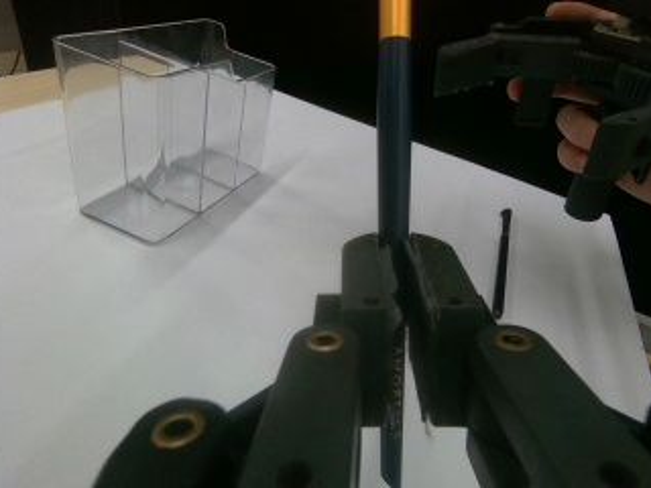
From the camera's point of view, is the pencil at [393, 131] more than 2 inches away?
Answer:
yes
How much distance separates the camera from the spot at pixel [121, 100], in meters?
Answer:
The camera is 0.224 meters from the spot at pixel [121, 100].
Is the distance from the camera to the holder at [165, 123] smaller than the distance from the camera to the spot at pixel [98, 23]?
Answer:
yes
